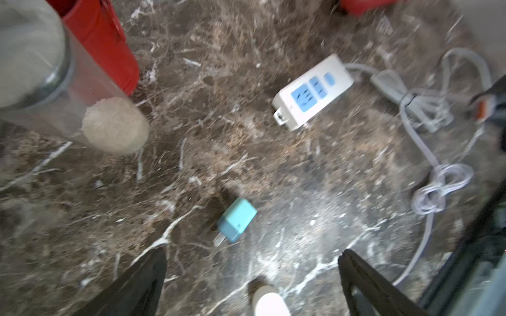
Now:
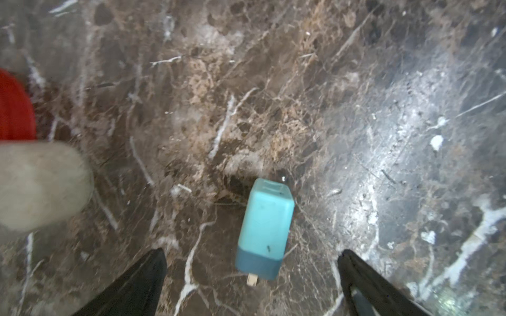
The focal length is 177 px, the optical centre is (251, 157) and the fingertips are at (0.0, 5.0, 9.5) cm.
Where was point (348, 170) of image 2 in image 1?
[277, 216]
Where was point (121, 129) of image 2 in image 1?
[182, 131]
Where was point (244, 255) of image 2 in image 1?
[226, 223]
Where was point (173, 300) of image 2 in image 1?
[145, 245]
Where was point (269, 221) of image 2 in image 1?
[244, 213]
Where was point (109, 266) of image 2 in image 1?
[113, 200]
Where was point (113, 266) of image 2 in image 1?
[116, 202]
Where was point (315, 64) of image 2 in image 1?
[284, 164]
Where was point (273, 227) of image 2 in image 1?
[244, 217]
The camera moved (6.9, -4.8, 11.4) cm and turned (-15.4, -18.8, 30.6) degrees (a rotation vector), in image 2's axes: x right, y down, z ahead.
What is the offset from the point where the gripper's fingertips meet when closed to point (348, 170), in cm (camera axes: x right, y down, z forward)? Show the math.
In image 1: (277, 216)
Lens distortion: small, but non-square pixels can throw off triangulation
Depth by eye ≈ 12.8 cm
Right of the camera = (x − centre x) × depth / focal length = (348 − 251) × 12.8 / 177 = 7.0 cm
Down from the camera = (y − centre y) × depth / focal length = (170 − 157) × 12.8 / 177 = 0.9 cm
Offset = (right, down, depth) − fingertips = (7.0, 0.9, 12.8) − (0.0, 5.0, 9.5) = (7.0, -4.1, 3.3) cm
Between the fingers? no
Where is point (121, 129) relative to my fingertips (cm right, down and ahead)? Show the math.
In image 1: (182, 131)
Lens distortion: small
With the camera's turn undone = (182, 131) rotated by (15.4, 18.8, -30.6) degrees = (224, 109)
Disparity in x = 224 − 121 = 103 px
Pixels from centre = 224 − 251 = -27 px
Depth = (focal length × move right − pixels from centre × move ahead) / disparity = (177 × 6.9 − (-27) × 11.4) / 103 = (1221.3 − (-307.8)) / 103 = 1529.1 / 103 = 14.8 cm
Right of the camera ≈ -10.8 cm
Down from the camera ≈ -2.2 cm
Offset = (right, down, depth) − fingertips = (-10.8, -2.2, 14.8) − (0.0, 5.0, 9.5) = (-10.8, -7.2, 5.3) cm
Between the fingers? no
